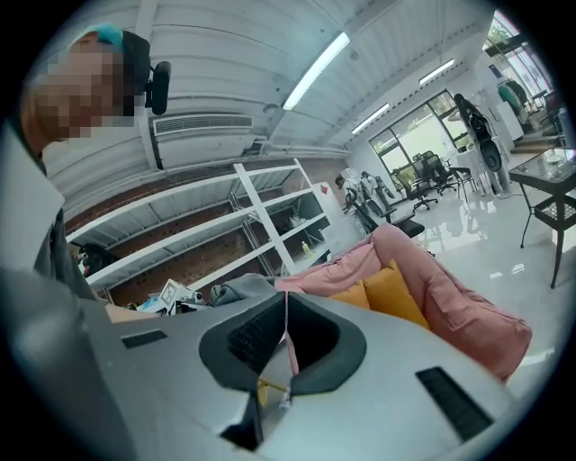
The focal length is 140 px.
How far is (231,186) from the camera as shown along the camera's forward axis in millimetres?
1645

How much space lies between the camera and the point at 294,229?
5.547 feet

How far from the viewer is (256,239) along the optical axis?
1.959 m

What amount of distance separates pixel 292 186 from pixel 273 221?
98.4 cm

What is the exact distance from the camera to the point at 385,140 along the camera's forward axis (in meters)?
3.788

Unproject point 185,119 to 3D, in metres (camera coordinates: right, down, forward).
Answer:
(-1.167, -1.244, 1.075)

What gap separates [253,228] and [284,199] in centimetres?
70.7

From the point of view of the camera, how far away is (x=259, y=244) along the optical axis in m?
1.964

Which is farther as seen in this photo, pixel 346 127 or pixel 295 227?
pixel 346 127

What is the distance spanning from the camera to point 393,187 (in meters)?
4.143

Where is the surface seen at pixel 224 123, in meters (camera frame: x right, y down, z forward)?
(-0.825, -1.356, 1.413)

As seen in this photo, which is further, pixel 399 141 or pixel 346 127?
pixel 399 141

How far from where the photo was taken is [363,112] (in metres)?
2.561

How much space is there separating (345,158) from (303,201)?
13.411 ft

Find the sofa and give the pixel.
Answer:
(459, 302)

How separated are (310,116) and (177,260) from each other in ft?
11.359

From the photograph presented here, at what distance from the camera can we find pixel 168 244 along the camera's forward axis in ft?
2.985

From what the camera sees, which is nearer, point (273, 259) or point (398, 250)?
point (398, 250)
